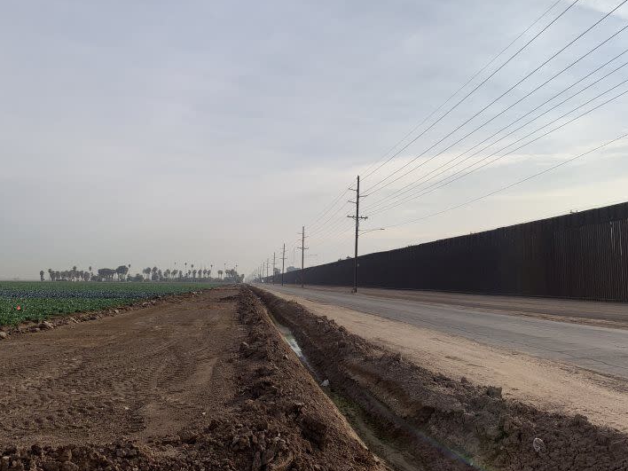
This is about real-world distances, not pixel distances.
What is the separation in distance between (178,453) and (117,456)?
1.89 feet

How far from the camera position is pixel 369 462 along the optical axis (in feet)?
18.2

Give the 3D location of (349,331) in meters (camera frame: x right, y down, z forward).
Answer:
(1.15, 3.08, 16.13)

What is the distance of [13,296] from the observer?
51.2 meters

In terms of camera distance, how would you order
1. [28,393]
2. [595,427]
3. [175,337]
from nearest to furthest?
[595,427], [28,393], [175,337]

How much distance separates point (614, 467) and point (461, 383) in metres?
3.27

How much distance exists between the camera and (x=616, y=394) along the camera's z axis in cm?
687

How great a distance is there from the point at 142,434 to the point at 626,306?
23484 mm

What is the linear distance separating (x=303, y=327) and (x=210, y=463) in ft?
52.1

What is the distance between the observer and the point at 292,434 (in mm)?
5309

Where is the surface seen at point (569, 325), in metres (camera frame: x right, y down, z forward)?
(8.44, 2.99, 16.50)

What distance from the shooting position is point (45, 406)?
6742mm

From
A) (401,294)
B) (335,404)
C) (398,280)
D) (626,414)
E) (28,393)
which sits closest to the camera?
(626,414)

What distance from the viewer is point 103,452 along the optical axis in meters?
4.48

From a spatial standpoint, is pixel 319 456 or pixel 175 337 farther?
pixel 175 337

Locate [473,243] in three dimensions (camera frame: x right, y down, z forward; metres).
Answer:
(13.66, 0.70, 42.84)

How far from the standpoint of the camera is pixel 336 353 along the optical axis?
12566 millimetres

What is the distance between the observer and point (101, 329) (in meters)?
18.8

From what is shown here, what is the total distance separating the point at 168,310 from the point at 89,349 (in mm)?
17519

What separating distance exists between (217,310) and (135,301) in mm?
18804

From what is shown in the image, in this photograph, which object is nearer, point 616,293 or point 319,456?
point 319,456

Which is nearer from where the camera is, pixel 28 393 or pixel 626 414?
pixel 626 414

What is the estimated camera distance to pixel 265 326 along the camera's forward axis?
60.1 feet
